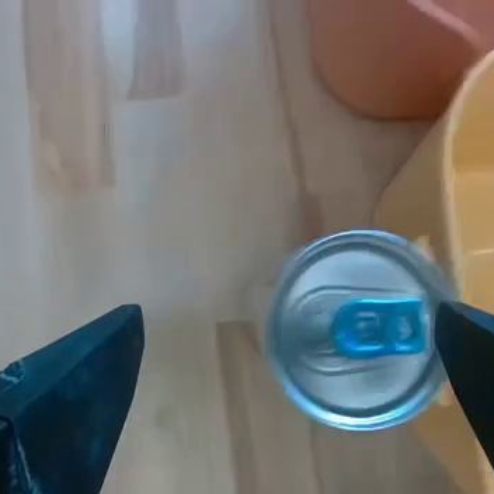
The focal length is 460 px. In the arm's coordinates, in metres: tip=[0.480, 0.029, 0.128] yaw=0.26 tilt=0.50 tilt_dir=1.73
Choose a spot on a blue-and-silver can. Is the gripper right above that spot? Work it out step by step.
Blue-and-silver can: pixel (362, 286)
Going straight down, the gripper lands at: (298, 328)
Gap right in the picture ≈ 0.016 m
Gap up in the picture ≈ 0.011 m
Picture right, in the arm's axes = (cos(yaw), sin(yaw)) = (cos(0.26), sin(0.26)) = (0.966, 0.257)
Picture up, in the arm's axes = (-sin(yaw), cos(yaw)) = (-0.257, 0.966)
Move = gap right × picture right + gap up × picture up = 0.016 × (0.966, 0.257) + 0.011 × (-0.257, 0.966) = (0.013, 0.015) m
New position = tip + move = (0.480, 0.029) + (0.013, 0.015) = (0.493, 0.044) m
Length of the move = √(0.013² + 0.015²) = 0.01985 m
Lined up (within 0.02 m)? 0.01985 < 0.02, so yes
